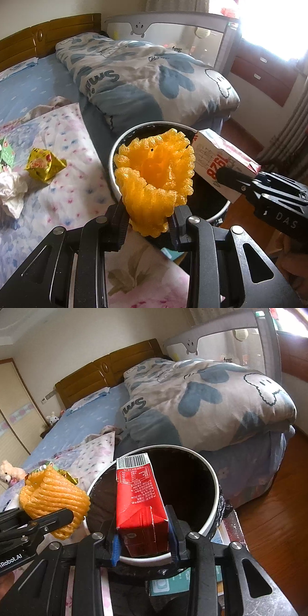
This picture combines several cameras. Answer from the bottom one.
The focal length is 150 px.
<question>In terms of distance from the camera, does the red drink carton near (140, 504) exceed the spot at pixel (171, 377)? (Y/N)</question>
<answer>N</answer>
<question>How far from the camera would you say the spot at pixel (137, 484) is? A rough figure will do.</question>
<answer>11 cm</answer>
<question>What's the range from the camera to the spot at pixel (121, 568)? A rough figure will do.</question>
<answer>14 cm</answer>
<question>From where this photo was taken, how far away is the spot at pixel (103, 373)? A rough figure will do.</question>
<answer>184 cm</answer>
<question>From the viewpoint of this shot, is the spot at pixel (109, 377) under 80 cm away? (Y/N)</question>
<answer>N</answer>
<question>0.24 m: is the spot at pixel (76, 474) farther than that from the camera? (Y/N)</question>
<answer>Y</answer>
